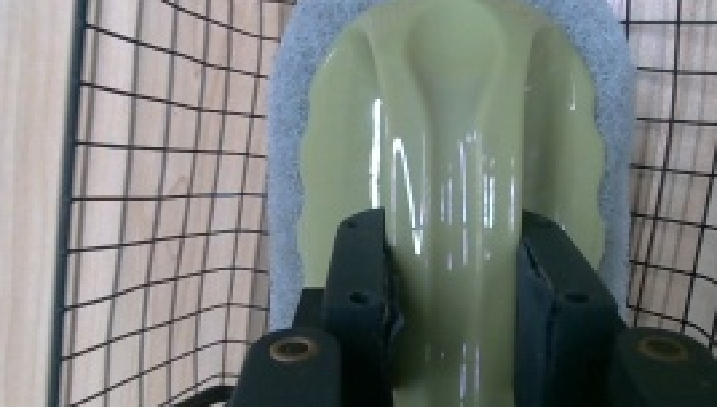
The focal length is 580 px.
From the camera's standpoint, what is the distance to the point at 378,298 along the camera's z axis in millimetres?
76

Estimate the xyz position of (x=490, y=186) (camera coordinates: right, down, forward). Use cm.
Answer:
(2.0, -0.3, 8.5)

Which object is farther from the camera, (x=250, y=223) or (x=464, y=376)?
(x=250, y=223)

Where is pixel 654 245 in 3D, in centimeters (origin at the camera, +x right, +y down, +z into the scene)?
(8.2, 1.2, 15.6)

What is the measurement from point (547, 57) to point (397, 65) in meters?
0.025

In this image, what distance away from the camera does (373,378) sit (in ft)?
0.249

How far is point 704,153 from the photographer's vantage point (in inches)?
5.92

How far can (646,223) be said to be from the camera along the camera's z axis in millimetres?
157

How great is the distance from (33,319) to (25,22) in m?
0.128

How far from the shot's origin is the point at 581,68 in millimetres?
97

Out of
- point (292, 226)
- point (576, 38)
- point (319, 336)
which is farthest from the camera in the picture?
point (292, 226)

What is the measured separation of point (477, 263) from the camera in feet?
0.279

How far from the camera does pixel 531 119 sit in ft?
0.312

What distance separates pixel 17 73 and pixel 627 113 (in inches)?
9.82

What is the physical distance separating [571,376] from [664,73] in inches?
4.36

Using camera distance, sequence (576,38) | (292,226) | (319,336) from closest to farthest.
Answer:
(319,336) → (576,38) → (292,226)

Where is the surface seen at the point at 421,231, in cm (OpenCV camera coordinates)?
(1.0, 0.4, 8.7)

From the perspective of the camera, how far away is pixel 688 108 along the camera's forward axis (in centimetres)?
15.1

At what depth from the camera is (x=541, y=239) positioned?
0.087m

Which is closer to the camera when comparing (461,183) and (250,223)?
(461,183)

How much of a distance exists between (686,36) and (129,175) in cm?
19.7

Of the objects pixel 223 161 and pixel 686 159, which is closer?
pixel 686 159

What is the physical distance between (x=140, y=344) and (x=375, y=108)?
0.175 m
